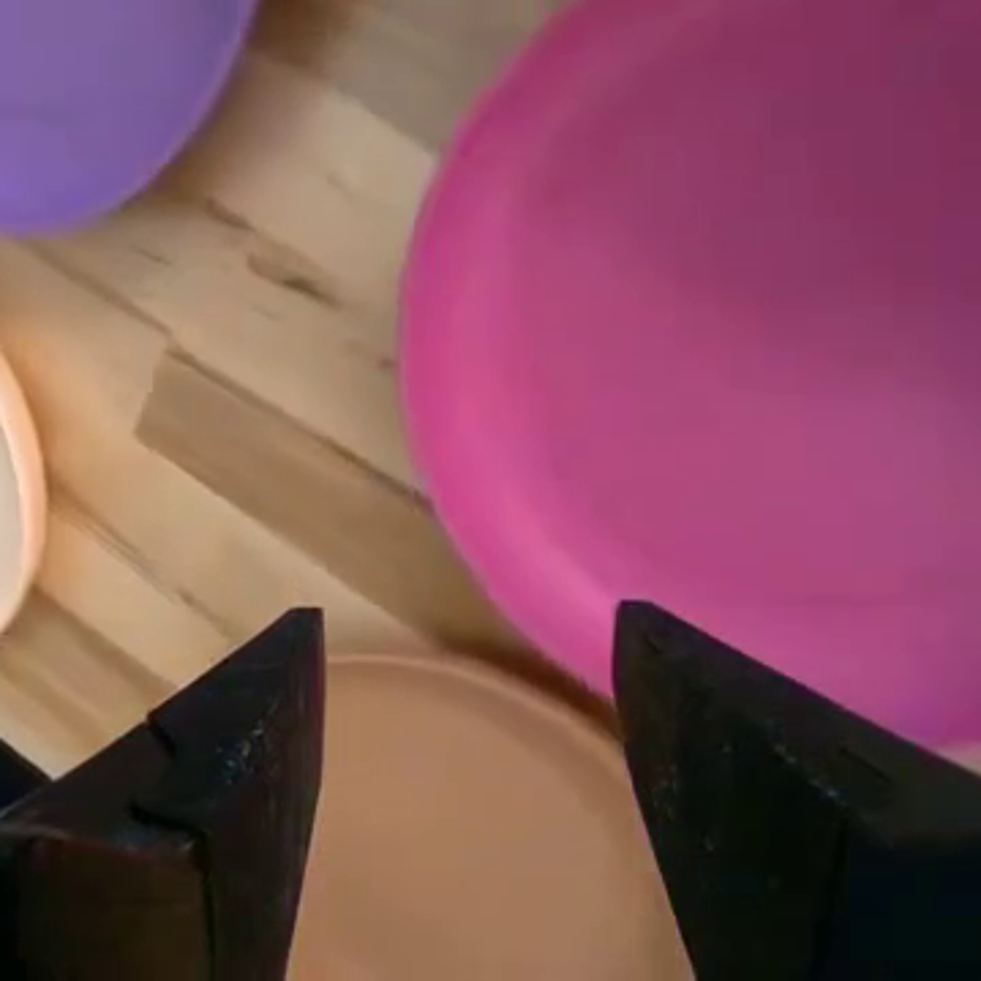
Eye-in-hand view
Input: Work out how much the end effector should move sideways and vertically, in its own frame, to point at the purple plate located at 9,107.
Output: 12.8 centimeters to the left, 7.2 centimeters up
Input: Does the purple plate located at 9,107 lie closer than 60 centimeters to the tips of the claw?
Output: yes
